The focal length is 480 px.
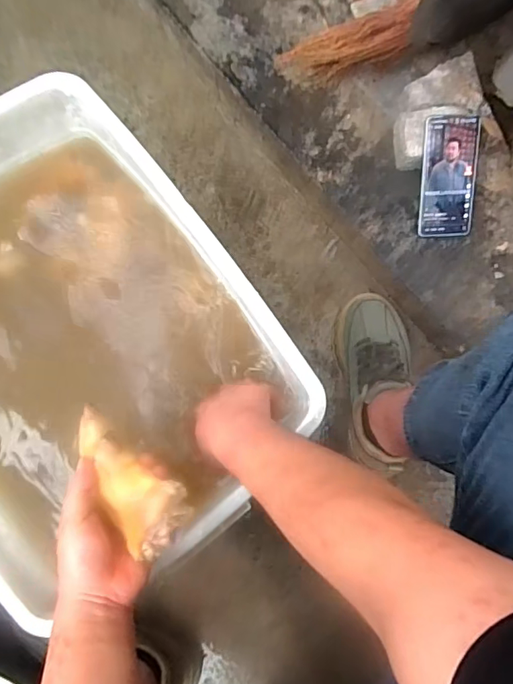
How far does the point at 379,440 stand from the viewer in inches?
26.22

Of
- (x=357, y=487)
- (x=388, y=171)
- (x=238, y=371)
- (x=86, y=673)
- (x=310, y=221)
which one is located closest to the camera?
(x=357, y=487)

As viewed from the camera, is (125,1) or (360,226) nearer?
(360,226)

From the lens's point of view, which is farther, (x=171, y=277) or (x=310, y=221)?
(x=310, y=221)

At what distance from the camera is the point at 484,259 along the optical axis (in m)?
0.731

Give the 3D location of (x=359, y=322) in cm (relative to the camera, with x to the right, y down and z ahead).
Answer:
(15.7, -3.0, 73.6)

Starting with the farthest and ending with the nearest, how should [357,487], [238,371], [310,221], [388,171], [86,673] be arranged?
[310,221], [388,171], [238,371], [86,673], [357,487]

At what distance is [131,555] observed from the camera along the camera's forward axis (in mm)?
430

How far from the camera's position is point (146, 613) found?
2.358 ft

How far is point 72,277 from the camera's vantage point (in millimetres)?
652

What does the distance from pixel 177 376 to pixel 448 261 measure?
44.4cm

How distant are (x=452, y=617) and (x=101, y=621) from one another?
285 millimetres

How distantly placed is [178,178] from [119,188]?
0.224 metres

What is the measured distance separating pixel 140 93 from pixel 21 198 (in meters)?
0.364

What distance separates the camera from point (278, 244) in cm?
83.2

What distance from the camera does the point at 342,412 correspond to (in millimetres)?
764

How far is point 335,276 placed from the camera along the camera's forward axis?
82.8 centimetres

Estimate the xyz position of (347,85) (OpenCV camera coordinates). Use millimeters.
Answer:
(145, -408, 771)

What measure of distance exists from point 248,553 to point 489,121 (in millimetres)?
744

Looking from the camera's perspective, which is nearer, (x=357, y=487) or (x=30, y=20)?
(x=357, y=487)

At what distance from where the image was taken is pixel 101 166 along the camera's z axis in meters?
0.623

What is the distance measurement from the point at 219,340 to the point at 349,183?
34.6 centimetres

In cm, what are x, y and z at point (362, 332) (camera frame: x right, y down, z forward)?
(16.0, -1.4, 73.4)
